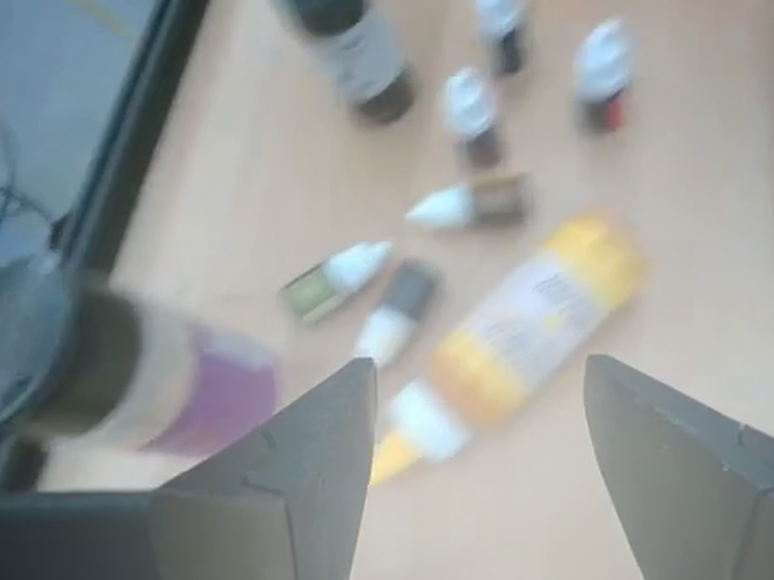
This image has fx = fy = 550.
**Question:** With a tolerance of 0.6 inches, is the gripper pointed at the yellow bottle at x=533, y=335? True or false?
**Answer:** false

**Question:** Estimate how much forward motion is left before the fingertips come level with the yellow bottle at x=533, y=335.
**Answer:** roughly 2.4 inches

